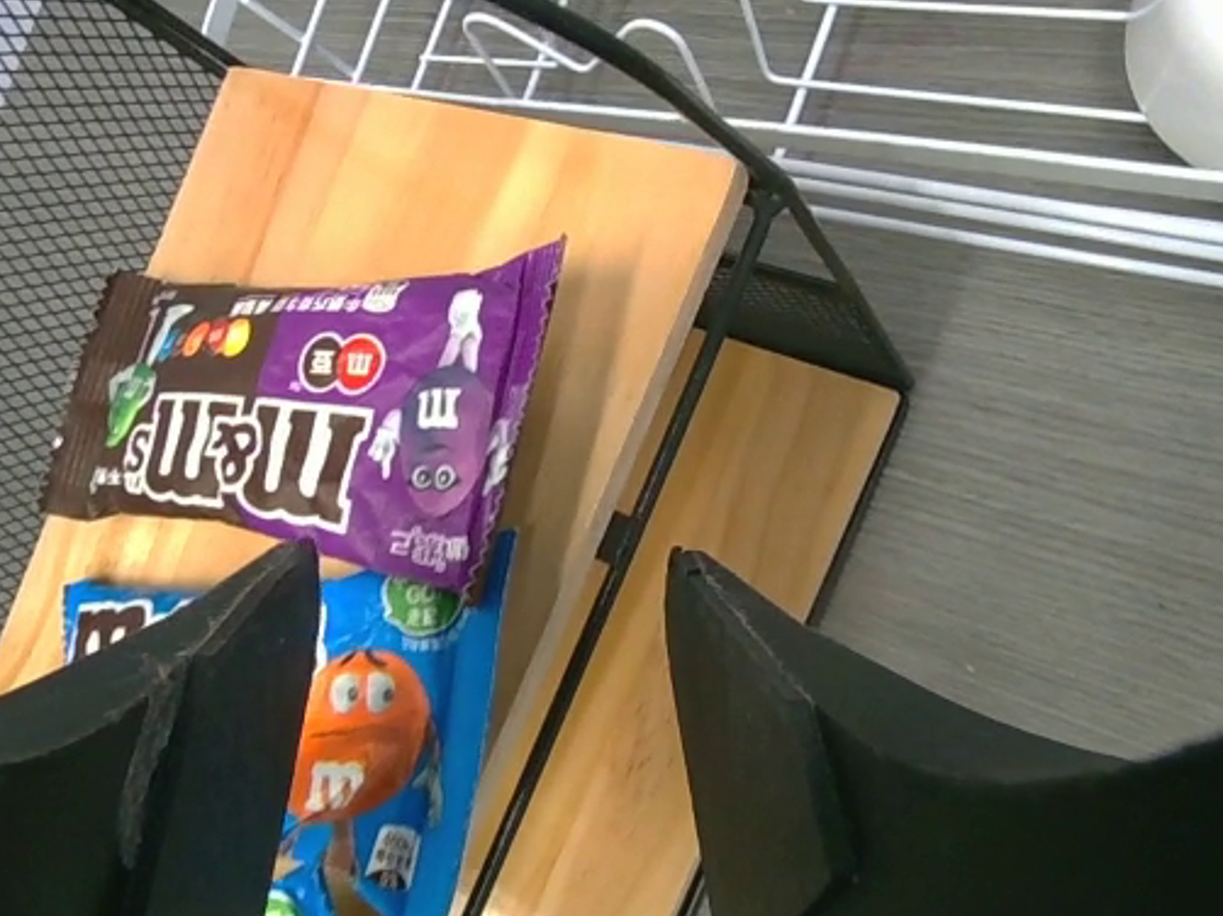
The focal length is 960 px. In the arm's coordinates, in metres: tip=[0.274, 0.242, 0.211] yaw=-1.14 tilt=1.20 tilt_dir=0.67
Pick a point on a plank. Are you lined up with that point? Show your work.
Plank: pixel (768, 481)
Going straight down, the gripper lands at: (563, 583)
Error right in the image ≈ -0.003 m
Error up in the image ≈ 0.049 m
Image right, in the arm's axes = (cos(yaw), sin(yaw)) = (cos(-1.14), sin(-1.14)) = (0.418, -0.909)
Image up, in the arm's axes = (-sin(yaw), cos(yaw)) = (0.909, 0.418)
Move = error right · image right + error up · image up = -0.003 · (0.418, -0.909) + 0.049 · (0.909, 0.418) = (0.043, 0.023) m
Target = tip + move = (0.274, 0.242) + (0.043, 0.023) = (0.317, 0.265) m
Length of the move = √(0.043² + 0.023²) = 0.049 m
Lined up (within 0.02 m)? 0.049 ≥ 0.02, so no
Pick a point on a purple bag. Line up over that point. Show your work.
Purple bag: pixel (344, 420)
Going straight down, the gripper lands at: (563, 583)
Error right in the image ≈ -0.036 m
Error up in the image ≈ 0.030 m
Image right, in the arm's axes = (cos(yaw), sin(yaw)) = (cos(-1.14), sin(-1.14)) = (0.418, -0.909)
Image up, in the arm's axes = (-sin(yaw), cos(yaw)) = (0.909, 0.418)
Move = error right · image right + error up · image up = -0.036 · (0.418, -0.909) + 0.030 · (0.909, 0.418) = (0.012, 0.045) m
Target = tip + move = (0.274, 0.242) + (0.012, 0.045) = (0.286, 0.287) m
Length of the move = √(0.012² + 0.045²) = 0.047 m
Lined up to begin with (within 0.02 m)? 0.047 ≥ 0.02, so no
